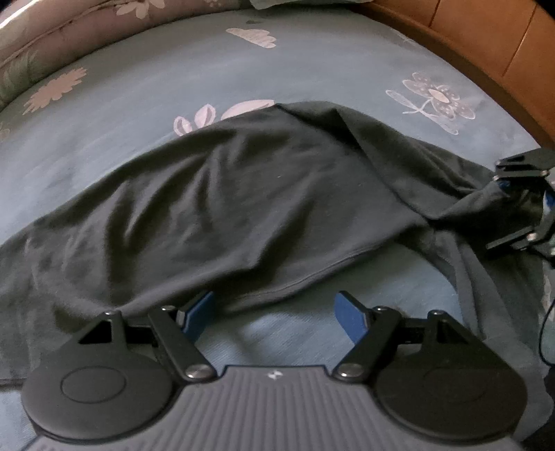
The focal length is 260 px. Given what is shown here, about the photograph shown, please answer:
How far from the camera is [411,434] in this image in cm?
3.6

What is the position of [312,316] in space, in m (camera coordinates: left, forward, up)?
(-0.026, 0.168, -0.056)

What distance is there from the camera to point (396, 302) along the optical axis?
0.18 metres

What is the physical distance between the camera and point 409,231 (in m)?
0.20

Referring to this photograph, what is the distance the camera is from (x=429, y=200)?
21.4 centimetres

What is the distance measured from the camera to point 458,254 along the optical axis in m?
0.18

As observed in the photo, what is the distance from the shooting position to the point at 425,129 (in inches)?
11.24

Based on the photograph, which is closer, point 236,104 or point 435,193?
point 435,193

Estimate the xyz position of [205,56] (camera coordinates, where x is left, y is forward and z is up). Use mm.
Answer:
(107, 322, 274)

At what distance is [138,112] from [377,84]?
1.110 ft

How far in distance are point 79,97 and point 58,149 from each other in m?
0.12

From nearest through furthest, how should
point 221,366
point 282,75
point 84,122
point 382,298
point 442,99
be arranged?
point 221,366 → point 382,298 → point 84,122 → point 282,75 → point 442,99

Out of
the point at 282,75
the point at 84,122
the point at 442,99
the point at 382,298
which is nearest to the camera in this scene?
the point at 382,298

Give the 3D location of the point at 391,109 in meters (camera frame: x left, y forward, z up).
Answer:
(-0.159, 0.296, 0.169)

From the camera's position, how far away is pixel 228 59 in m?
0.32

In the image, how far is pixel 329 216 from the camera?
0.666ft

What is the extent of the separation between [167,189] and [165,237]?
43mm

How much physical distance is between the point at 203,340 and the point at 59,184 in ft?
0.72

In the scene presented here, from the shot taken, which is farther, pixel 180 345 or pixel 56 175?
pixel 56 175

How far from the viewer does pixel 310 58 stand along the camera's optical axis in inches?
13.51

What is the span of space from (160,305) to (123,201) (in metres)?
0.10

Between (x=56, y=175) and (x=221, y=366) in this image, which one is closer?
(x=221, y=366)

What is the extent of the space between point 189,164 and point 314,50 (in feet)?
1.07
